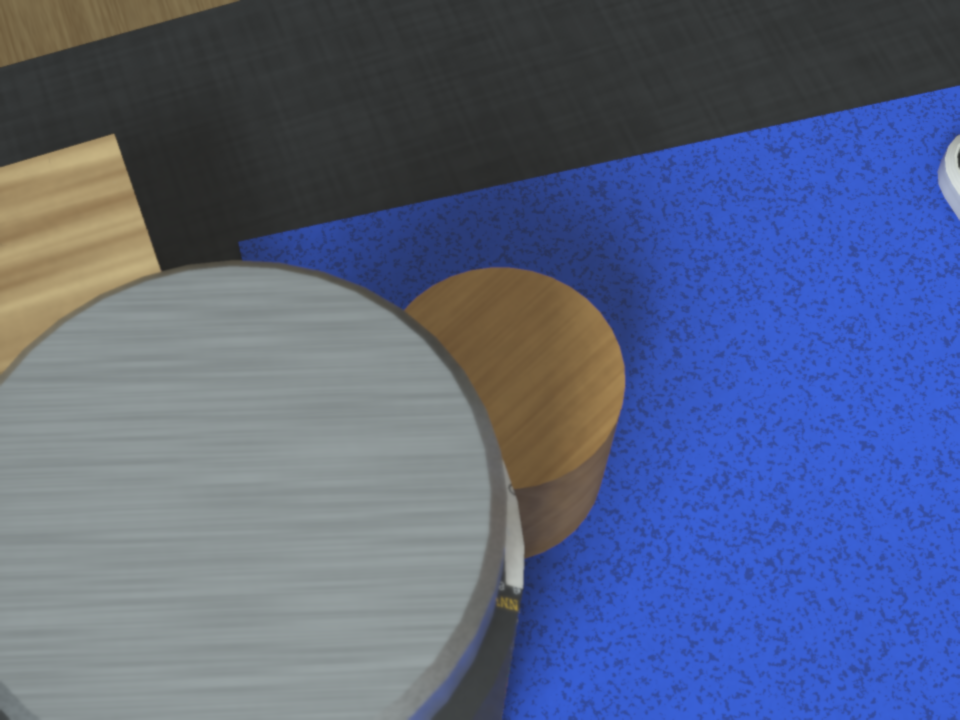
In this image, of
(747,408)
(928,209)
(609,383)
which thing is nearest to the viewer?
(609,383)

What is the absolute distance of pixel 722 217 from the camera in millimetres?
302

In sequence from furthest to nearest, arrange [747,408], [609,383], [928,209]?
1. [928,209]
2. [747,408]
3. [609,383]

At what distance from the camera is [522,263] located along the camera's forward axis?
0.971ft

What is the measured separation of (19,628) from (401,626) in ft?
0.136

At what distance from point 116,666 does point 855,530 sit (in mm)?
158

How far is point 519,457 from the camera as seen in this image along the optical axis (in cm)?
23.8

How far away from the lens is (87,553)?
0.537 ft

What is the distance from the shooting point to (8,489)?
0.167 m

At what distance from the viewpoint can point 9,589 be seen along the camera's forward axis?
162 millimetres

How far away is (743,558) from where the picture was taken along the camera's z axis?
0.884 ft

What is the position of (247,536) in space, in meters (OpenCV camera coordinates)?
(-0.026, 0.020, 0.165)

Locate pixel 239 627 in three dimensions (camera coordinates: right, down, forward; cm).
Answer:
(-2.6, 2.9, 16.0)

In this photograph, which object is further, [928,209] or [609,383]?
[928,209]

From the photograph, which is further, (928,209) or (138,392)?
(928,209)

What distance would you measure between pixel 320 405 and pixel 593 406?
0.260 feet

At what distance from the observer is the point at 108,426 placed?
170 mm

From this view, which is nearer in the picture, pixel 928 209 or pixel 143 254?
pixel 143 254

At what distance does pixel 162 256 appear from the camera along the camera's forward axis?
0.970 ft

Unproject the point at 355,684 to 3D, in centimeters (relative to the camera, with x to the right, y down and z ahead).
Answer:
(-1.3, 3.5, 15.8)

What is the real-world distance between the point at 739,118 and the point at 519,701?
5.29 inches

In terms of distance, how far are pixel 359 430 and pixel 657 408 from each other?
12.2cm

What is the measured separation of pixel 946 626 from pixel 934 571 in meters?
0.010
